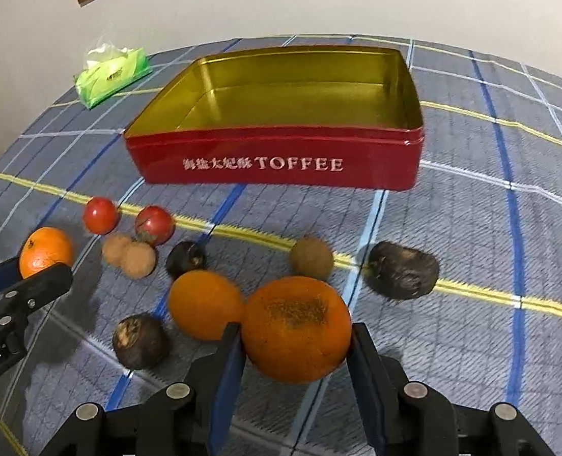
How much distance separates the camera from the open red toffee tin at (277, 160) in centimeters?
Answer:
21.3 centimeters
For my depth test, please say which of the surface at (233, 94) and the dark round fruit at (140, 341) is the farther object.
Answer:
The surface at (233, 94)
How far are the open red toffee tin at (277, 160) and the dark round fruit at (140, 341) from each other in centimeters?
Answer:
14.4 centimeters
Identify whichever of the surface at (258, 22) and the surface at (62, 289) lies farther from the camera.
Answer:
The surface at (258, 22)
